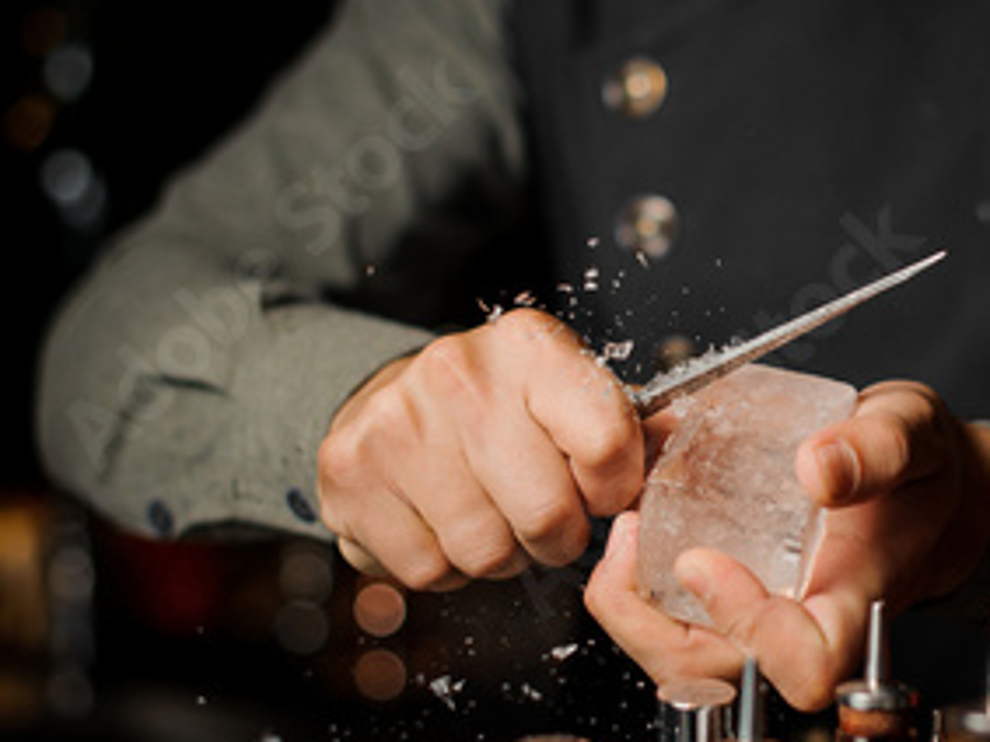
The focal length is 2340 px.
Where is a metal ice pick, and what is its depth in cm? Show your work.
Pixel: (760, 344)
Edges: (638, 404), (942, 253)
Size in pixels = sqrt((942 - 638)^2 + (404 - 253)^2) = 339 px
Physical size ≈ 10.3 cm
Distance = focal length * physical size / size in pixels = 2340 * 10.3 / 339 = 71.1 cm
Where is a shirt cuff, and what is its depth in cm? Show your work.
Pixel: (302, 407)
Edges: (246, 523), (344, 313)
Size in pixels = sqrt((344 - 246)^2 + (523 - 313)^2) = 232 px
Physical size ≈ 8.9 cm
Distance = focal length * physical size / size in pixels = 2340 * 8.9 / 232 = 89.8 cm
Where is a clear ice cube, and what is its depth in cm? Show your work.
Pixel: (736, 481)
Edges: (666, 610), (799, 376)
Size in pixels = sqrt((799 - 666)^2 + (610 - 376)^2) = 269 px
Physical size ≈ 7.9 cm
Distance = focal length * physical size / size in pixels = 2340 * 7.9 / 269 = 68.7 cm
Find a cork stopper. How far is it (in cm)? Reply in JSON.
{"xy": [872, 722], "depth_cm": 59.3}
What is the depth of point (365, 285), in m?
1.139
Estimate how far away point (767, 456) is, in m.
0.687
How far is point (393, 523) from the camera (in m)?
0.771
